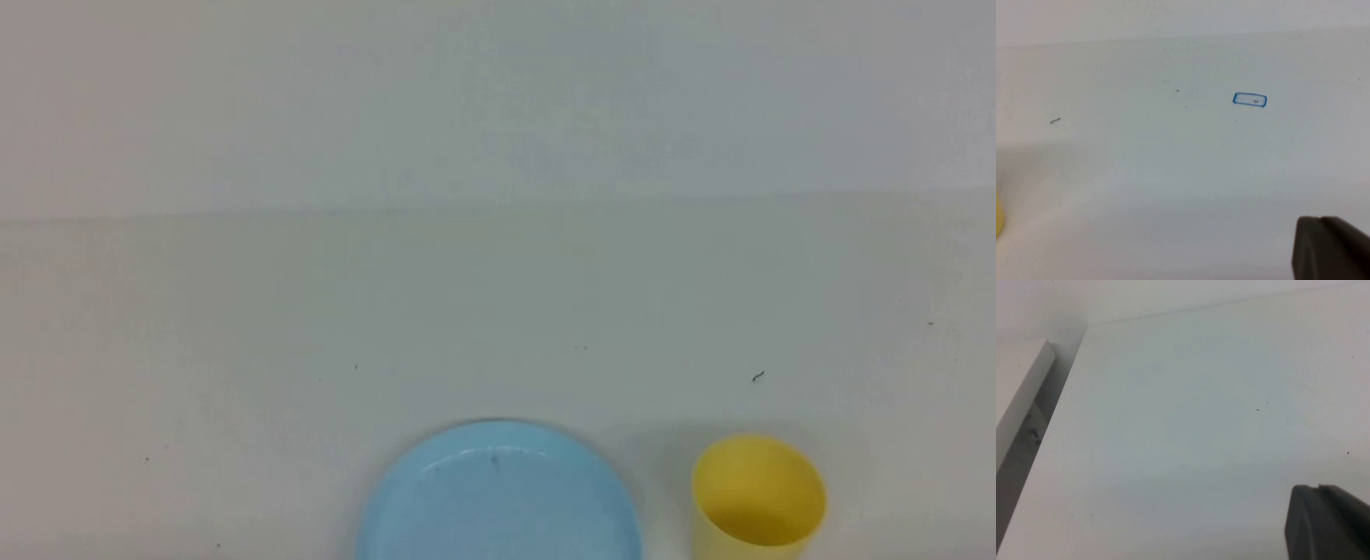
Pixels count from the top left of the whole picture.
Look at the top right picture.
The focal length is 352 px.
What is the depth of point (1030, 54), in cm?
50.9
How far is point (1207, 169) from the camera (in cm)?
34.6
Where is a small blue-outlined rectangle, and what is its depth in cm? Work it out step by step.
Position in the image: (1250, 99)
Edge pixels: (1234, 97), (1266, 101)
Span in pixels = sqrt((1266 - 1234)^2 + (101 - 97)^2) = 32 px
True span ≈ 4.0 cm
Depth = focal length * true span / span in pixels = 352 * 4.0 / 32 = 44.0 cm
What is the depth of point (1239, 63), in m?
0.49
